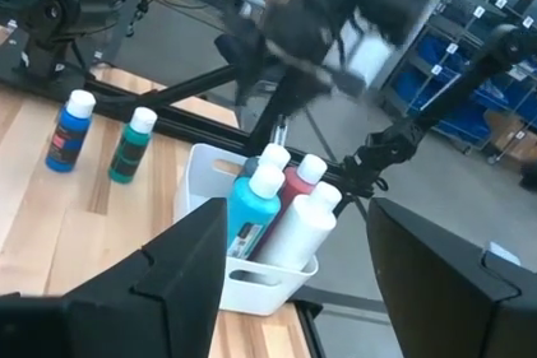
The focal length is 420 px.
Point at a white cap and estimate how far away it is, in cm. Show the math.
Position in the image: (267, 181)
Opposite edges: (258, 195), (275, 167)
Span in the image = √((275 − 258)² + (195 − 167)²) = 33 px
Physical span ≈ 3.0 cm
Distance = focal length × physical span ÷ span in the image = 420 × 3.0 ÷ 33 = 38.2 cm
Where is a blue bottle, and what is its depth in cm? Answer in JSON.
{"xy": [253, 210], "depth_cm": 37.7}
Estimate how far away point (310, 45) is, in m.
0.42
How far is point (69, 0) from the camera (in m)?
0.52
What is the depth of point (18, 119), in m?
0.53
